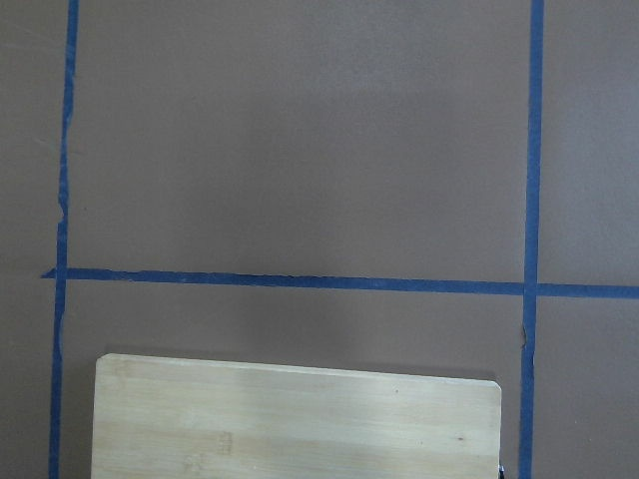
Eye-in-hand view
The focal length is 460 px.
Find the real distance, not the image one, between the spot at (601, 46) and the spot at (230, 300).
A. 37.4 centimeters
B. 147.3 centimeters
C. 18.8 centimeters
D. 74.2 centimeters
A
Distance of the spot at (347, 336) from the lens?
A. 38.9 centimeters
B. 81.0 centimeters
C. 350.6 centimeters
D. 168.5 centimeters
A
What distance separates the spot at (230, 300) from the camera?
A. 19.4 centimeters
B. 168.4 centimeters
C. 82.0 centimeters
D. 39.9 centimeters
D
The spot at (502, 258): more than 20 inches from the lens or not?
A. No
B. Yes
A
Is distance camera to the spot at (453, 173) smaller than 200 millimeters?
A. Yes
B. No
B
